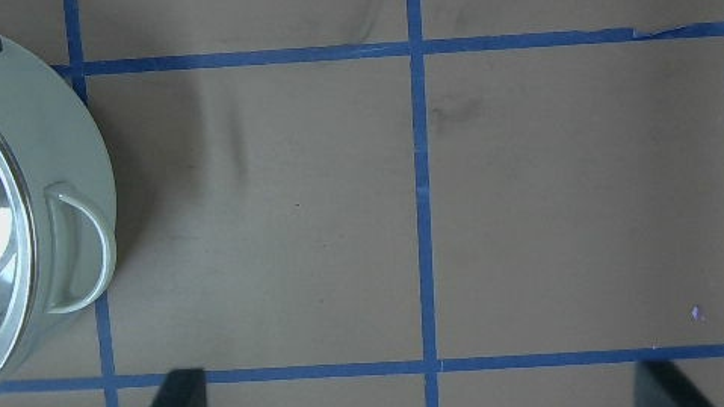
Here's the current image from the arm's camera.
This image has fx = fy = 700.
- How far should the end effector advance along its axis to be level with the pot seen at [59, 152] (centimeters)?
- 27.5 cm from the fingertips.
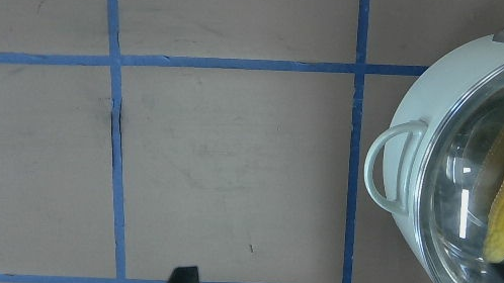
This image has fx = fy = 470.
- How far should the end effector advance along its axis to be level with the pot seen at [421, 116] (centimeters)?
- 20.8 cm from the fingertips.
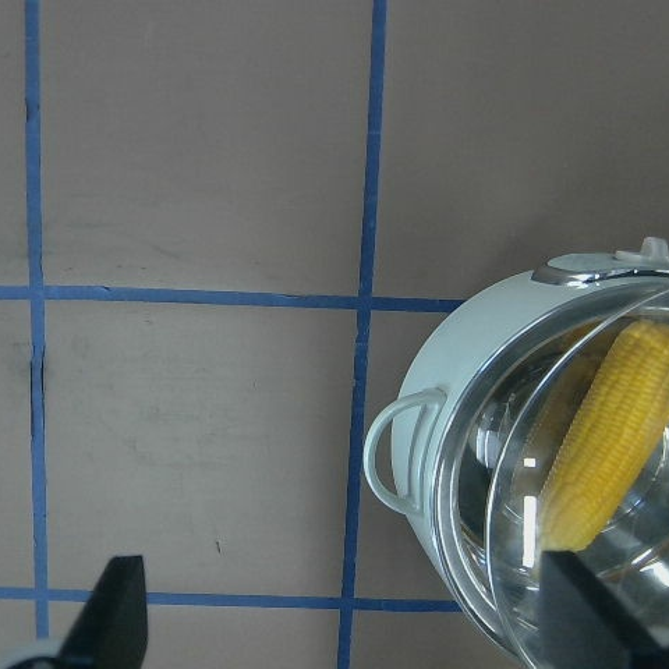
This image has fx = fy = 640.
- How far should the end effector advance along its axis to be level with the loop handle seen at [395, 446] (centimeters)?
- 26.8 cm from the fingertips.
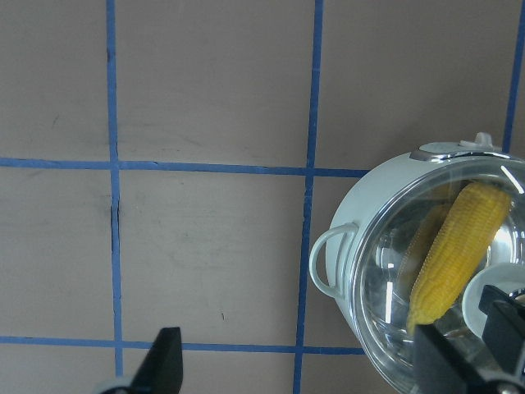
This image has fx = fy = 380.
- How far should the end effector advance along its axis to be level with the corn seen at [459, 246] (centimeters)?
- 23.0 cm from the fingertips.
